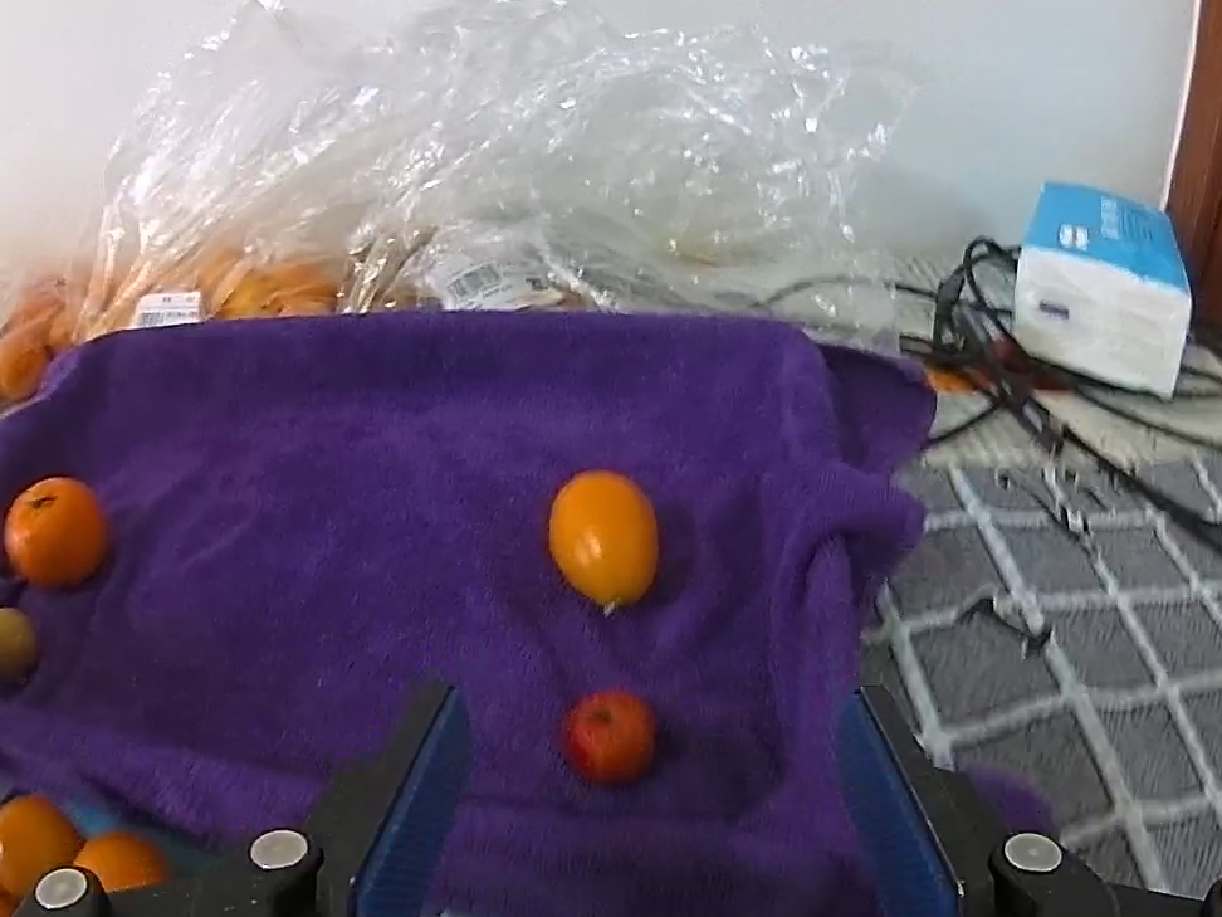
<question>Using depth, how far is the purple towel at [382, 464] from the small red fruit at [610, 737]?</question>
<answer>Around 0.153 metres.</answer>
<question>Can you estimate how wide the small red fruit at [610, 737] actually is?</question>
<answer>Just about 0.022 metres.</answer>
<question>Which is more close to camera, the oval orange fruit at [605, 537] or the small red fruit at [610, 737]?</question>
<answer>That would be the small red fruit.</answer>
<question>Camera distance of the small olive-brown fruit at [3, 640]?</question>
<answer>0.187 metres or so.</answer>
